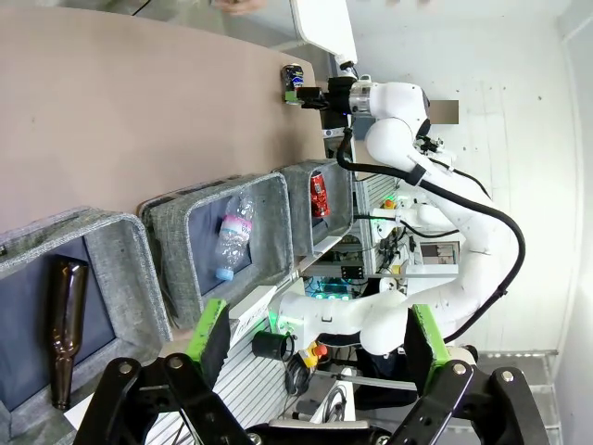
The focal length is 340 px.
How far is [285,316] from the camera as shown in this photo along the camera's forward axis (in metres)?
1.052

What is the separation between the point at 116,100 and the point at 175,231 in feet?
0.732

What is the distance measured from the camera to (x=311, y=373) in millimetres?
1239

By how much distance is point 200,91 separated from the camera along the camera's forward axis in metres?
0.591

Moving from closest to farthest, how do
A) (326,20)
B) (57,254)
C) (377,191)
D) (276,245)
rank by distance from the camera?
1. (57,254)
2. (276,245)
3. (326,20)
4. (377,191)

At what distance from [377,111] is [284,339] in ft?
2.231

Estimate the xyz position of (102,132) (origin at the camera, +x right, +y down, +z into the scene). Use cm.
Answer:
(-28.0, -13.8, 41.6)

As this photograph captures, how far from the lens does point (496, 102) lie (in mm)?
3035

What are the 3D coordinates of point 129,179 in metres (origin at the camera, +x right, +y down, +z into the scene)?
(-0.253, -0.073, 0.464)

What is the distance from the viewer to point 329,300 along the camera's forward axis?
1.051 metres

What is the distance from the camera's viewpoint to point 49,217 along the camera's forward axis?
0.350m

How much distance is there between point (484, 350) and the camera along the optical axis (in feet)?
12.938

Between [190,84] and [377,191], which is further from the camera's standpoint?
[377,191]

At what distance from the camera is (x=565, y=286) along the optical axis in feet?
10.488

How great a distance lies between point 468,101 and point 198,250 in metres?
3.604

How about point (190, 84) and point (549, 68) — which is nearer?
point (190, 84)

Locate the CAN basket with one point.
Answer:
(292,185)

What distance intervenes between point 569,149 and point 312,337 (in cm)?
365.5
